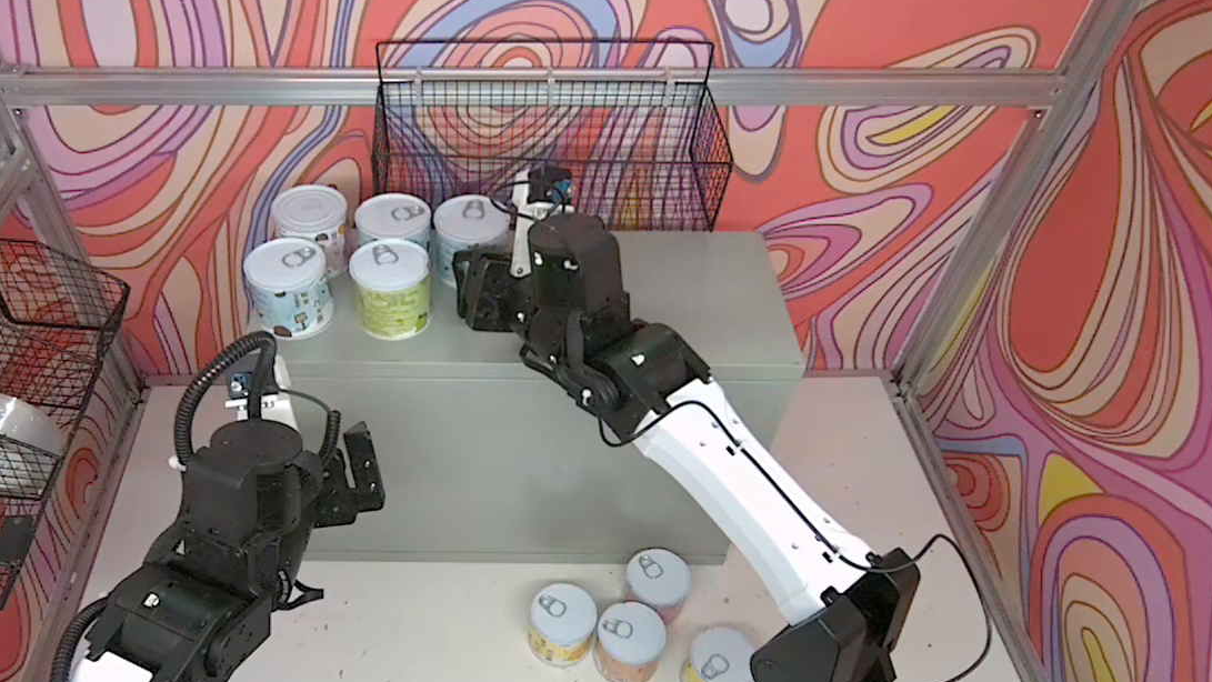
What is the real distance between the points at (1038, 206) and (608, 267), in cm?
72.8
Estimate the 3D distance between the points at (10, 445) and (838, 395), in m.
1.11
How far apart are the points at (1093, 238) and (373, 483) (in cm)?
82.5
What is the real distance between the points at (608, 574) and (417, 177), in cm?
55.9
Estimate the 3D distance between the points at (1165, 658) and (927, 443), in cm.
48.5
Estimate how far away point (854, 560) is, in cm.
55.1
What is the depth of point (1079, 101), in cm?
92.3
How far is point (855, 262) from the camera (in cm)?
113.8
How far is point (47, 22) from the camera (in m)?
0.87
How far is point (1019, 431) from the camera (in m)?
1.03
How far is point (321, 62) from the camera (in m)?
0.93
